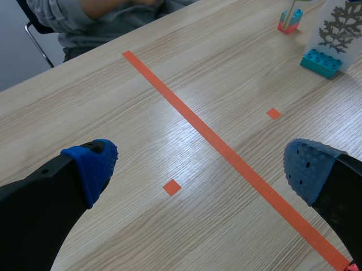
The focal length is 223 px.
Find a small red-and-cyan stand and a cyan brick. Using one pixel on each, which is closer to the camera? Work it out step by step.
Small red-and-cyan stand: pixel (290, 20), depth ≈ 48.6 cm
Cyan brick: pixel (321, 62), depth ≈ 41.8 cm
Compare the depths: 41.8 < 48.6
Closer: cyan brick
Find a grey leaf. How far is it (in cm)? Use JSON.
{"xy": [334, 31], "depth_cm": 38.7}
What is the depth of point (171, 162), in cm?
34.7
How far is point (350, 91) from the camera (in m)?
0.40
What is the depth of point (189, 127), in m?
0.38
